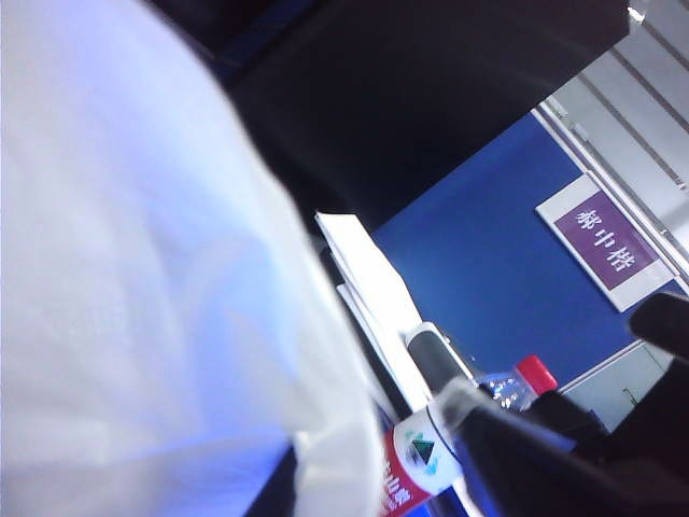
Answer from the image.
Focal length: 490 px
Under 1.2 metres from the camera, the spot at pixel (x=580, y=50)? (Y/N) Y
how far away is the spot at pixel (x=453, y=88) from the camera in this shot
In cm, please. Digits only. 53.8
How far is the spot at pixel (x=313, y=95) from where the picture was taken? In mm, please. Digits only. 460
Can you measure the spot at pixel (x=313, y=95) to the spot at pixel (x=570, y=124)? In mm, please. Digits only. 428
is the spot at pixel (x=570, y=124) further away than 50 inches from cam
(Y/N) N
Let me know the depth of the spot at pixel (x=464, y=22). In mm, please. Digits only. 470
